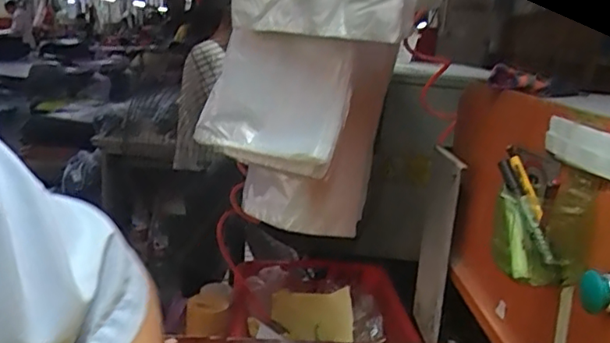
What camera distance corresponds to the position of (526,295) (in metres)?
0.709

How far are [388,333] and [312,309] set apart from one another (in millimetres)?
170

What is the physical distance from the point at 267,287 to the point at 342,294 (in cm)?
18.2

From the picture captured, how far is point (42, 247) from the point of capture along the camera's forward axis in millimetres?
338

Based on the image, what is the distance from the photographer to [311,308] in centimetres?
129.5

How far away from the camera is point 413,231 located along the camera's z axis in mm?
1563

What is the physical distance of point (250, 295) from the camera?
50.67 inches

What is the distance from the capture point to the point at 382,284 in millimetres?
1322

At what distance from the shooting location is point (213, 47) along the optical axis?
243.1 cm

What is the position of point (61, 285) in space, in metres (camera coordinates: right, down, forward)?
(-0.139, 0.065, 0.338)

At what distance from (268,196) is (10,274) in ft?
2.014

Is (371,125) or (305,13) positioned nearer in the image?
(305,13)

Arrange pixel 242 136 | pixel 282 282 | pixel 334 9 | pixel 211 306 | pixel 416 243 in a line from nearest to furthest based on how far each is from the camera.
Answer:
pixel 334 9, pixel 242 136, pixel 211 306, pixel 282 282, pixel 416 243

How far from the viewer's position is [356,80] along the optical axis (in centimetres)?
103.5

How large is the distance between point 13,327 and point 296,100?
601mm

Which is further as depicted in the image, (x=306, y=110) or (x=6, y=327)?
(x=306, y=110)

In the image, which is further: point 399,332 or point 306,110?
point 399,332

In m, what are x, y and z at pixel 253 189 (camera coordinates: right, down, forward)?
(-0.082, 0.029, 0.935)

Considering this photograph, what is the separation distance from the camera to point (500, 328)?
2.500 feet

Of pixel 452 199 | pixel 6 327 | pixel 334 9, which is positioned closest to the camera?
pixel 6 327

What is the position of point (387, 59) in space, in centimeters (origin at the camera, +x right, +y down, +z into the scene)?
(14.3, -19.4, 102.4)

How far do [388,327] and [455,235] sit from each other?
364 mm

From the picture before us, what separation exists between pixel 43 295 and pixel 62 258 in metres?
0.025
